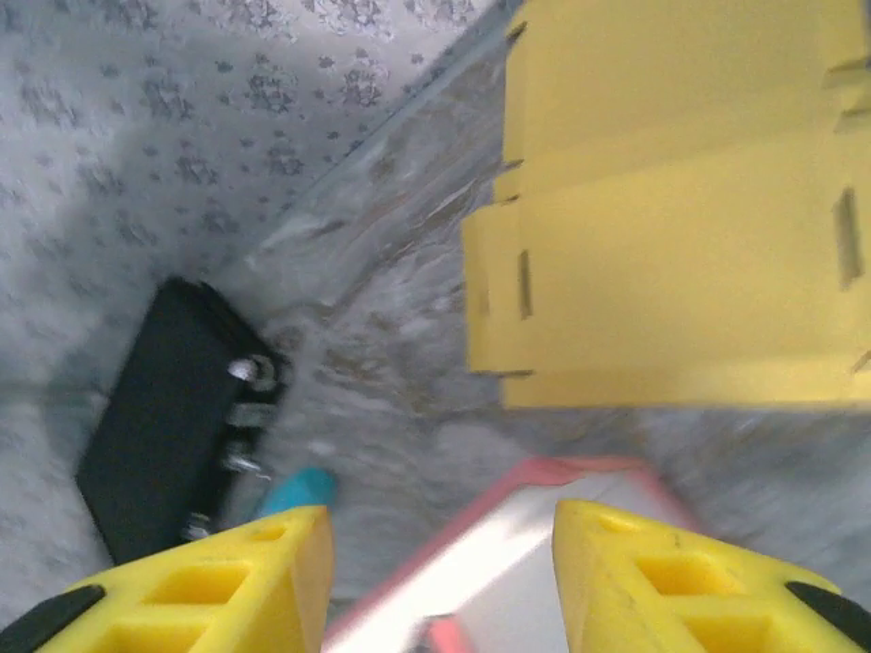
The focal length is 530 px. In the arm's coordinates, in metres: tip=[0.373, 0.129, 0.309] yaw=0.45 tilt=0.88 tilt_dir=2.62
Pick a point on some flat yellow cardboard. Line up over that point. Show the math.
Flat yellow cardboard: at (681, 204)
Going straight down, the gripper lands at: (707, 476)
Error right in the picture ≈ 0.012 m (measured in the arm's xy plane; from this camera angle, the point appears left of the landing spot)
Error up in the picture ≈ 0.169 m
Picture right, in the arm's axes = (cos(yaw), sin(yaw)) = (cos(0.45), sin(0.45)) = (0.900, 0.435)
Picture up, in the arm's axes = (-sin(yaw), cos(yaw)) = (-0.435, 0.900)
Move = error right × picture right + error up × picture up = 0.012 × (0.900, 0.435) + 0.169 × (-0.435, 0.900) = (-0.063, 0.157) m
New position = tip + move = (0.373, 0.129) + (-0.063, 0.157) = (0.310, 0.286) m
Distance to move = √((-0.063)² + 0.157²) = 0.169 m
Lined up before the move (within 0.02 m)? 0.169 ≥ 0.02, so no
